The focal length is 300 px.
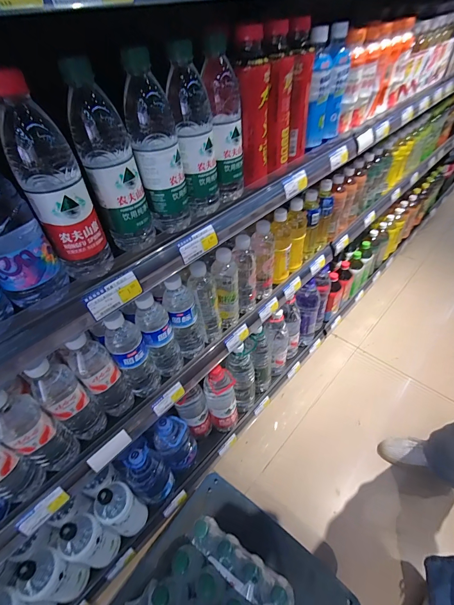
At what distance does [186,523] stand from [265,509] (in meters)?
0.277

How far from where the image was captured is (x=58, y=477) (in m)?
0.530

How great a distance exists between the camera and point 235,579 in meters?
0.572

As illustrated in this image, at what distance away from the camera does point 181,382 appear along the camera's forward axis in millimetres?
670

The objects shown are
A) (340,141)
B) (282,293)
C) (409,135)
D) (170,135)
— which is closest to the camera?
(170,135)

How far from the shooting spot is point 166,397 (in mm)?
649

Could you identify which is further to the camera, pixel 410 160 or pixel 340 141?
pixel 410 160

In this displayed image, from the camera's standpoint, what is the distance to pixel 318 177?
2.207ft

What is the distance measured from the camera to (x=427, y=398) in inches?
46.54

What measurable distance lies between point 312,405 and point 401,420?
34.0cm

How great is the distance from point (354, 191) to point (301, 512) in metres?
1.027

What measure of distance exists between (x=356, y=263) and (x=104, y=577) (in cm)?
127.3

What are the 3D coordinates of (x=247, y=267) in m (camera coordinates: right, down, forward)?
(0.046, -0.078, 0.672)

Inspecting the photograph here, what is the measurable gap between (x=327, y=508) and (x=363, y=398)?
1.501 ft

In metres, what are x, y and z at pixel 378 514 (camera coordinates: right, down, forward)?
(0.468, 0.657, 0.918)

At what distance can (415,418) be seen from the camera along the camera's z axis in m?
1.153

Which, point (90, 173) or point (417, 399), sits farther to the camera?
point (417, 399)

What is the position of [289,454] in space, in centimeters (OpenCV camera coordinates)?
(23.5, 57.0, 111.4)

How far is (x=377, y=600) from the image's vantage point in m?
0.776

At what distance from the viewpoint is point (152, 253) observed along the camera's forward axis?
1.474 feet

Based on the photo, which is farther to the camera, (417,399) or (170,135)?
(417,399)

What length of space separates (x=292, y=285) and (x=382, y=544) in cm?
80.2

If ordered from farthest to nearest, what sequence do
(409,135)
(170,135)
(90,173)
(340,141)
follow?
(409,135) → (340,141) → (170,135) → (90,173)
